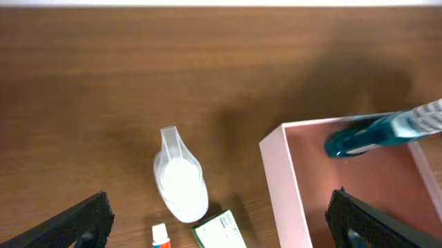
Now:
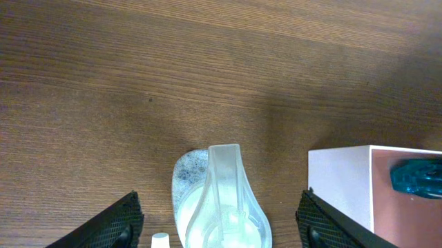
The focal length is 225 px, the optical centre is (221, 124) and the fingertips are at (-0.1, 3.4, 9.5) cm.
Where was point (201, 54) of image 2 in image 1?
[165, 91]
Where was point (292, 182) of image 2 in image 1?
[252, 168]
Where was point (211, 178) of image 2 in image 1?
[162, 146]
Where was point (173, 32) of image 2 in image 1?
[143, 80]
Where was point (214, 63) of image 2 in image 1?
[176, 95]
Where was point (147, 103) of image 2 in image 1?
[132, 133]
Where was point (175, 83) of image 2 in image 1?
[150, 115]
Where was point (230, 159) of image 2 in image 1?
[172, 135]
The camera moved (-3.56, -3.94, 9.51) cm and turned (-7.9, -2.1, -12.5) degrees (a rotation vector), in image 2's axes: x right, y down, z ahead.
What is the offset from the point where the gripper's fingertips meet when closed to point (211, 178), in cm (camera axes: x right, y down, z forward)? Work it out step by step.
In image 1: (162, 146)
Lens distortion: small
With the camera's turn undone = (162, 146) rotated by (7.9, 2.1, 12.5) degrees = (171, 103)
Disparity in y = 103 - 178 = -75 px
Pixels from centre = 103 - 124 = -21 px
Depth = (focal length × move down - pixels from centre × move ahead) / disparity = (225 × (-3.94) - (-21) × 9.51) / (-75) = (-886.5 - (-199.71)) / (-75) = -686.79 / (-75) = 9.2 cm
Right of the camera = (x - centre x) × depth / focal length = (211 - 221) × 9.2 / 225 = -0.4 cm
Down from the camera = (y - centre y) × depth / focal length = (178 - 124) × 9.2 / 225 = 2.2 cm
Offset = (right, down, depth) - fingertips = (-0.4, 2.2, 9.2) - (-0.1, 3.4, 9.5) = (-0.3, -1.2, -0.3) cm
Between the fingers? maybe
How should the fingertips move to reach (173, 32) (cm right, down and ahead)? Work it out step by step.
In image 1: (143, 80)
Lens distortion: small
With the camera's turn undone = (143, 80) rotated by (7.9, 2.1, 12.5) degrees = (164, 32)
Disparity in x = 164 - 173 = -9 px, too small to triangulate
Depth ≈ 27.8 cm
Right of the camera = (x - centre x) × depth / focal length = (173 - 221) × 27.8 / 225 = -5.9 cm
Down from the camera = (y - centre y) × depth / focal length = (32 - 124) × 27.8 / 225 = -11.4 cm
Offset = (right, down, depth) - fingertips = (-5.9, -11.4, 27.8) - (-0.1, 3.4, 9.5) = (-5.8, -14.8, 18.3) cm
Between the fingers? no
